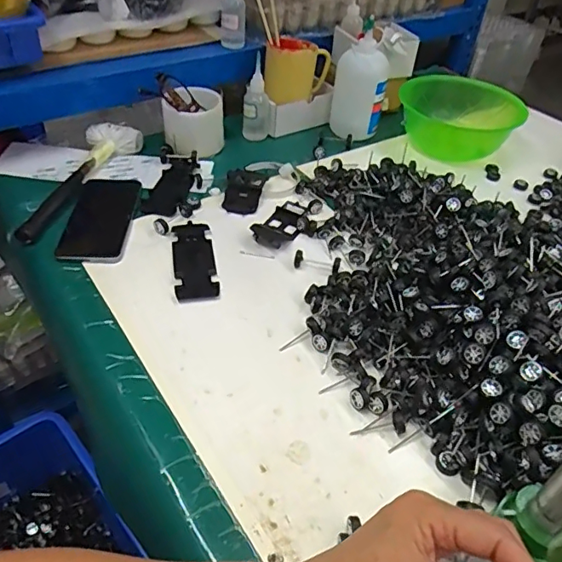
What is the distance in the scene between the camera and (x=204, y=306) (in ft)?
1.808

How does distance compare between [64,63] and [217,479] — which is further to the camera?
[64,63]

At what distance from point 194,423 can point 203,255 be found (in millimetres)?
215

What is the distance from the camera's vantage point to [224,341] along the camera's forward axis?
51.7 centimetres

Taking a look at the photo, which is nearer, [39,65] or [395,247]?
[395,247]

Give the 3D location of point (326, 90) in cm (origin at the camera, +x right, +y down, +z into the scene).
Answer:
(7.6, -31.9, 86.2)

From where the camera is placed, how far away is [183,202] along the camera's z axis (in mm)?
669

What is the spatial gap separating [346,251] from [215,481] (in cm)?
31.6

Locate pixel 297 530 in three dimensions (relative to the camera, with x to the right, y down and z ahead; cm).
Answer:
(1.3, 18.8, 38.9)

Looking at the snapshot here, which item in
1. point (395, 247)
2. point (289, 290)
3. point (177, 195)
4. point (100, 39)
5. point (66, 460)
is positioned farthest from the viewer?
point (66, 460)

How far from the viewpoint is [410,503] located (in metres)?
0.284

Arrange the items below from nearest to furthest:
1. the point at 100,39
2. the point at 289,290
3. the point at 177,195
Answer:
the point at 289,290, the point at 177,195, the point at 100,39

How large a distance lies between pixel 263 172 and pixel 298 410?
0.384 meters

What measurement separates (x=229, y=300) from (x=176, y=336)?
0.072m

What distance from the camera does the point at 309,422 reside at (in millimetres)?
455

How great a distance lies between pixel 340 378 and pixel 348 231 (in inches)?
8.74

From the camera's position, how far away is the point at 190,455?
425mm

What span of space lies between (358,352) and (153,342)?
0.658 feet

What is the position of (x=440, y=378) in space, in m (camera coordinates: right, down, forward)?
(0.145, 0.088, 0.467)

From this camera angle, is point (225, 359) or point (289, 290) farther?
point (289, 290)

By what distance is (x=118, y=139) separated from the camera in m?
0.746

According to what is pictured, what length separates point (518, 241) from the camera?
0.522 metres

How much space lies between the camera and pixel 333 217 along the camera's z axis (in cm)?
65.9
